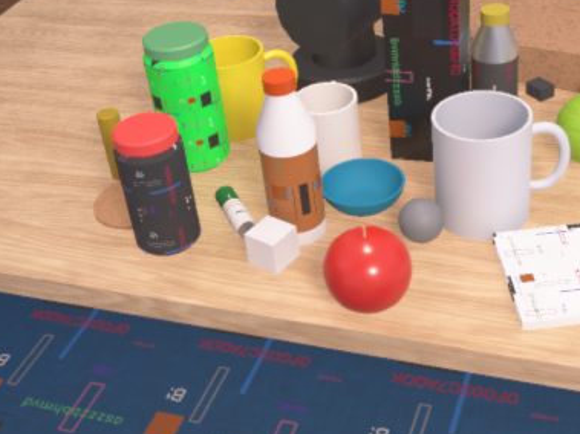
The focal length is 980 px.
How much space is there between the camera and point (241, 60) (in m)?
1.124

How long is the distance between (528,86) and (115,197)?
47.9cm

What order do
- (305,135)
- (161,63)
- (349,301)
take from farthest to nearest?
1. (161,63)
2. (305,135)
3. (349,301)

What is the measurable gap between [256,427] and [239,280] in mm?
931

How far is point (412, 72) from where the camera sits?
37.97 inches

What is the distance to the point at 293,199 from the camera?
90.0 centimetres

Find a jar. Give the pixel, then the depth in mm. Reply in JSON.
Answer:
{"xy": [156, 184], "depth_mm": 888}

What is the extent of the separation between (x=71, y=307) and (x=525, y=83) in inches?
50.85

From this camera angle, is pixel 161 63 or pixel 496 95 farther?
pixel 161 63

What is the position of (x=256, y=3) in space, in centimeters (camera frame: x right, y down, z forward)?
(-4.9, -30.9, 140.6)

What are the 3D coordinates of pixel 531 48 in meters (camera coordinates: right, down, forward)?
(0.276, -0.193, 1.102)

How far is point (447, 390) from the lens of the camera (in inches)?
70.51

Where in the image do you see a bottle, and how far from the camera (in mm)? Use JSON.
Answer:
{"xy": [495, 52], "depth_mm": 1017}

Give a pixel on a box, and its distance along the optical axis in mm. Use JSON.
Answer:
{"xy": [424, 40], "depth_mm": 939}

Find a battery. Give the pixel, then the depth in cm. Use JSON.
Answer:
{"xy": [234, 210], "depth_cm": 95.6}

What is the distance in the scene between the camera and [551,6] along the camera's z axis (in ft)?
3.863

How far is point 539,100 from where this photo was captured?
1.095 meters

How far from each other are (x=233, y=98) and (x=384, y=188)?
20.7cm

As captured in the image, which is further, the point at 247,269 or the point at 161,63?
the point at 161,63

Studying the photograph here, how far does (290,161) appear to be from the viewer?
0.876 metres

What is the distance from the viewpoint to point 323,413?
5.846 feet
